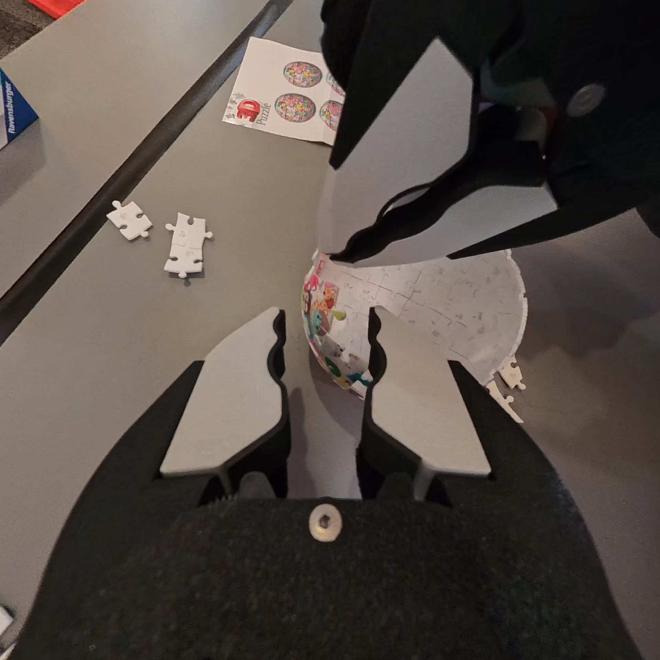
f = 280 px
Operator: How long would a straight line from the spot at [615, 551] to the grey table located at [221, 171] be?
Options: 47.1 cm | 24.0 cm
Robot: 47.1 cm
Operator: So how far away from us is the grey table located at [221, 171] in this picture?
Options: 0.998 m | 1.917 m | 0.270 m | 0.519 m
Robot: 0.270 m
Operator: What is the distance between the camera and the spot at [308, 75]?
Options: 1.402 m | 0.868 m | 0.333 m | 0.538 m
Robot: 0.333 m
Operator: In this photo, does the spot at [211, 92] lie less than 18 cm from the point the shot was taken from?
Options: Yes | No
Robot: No
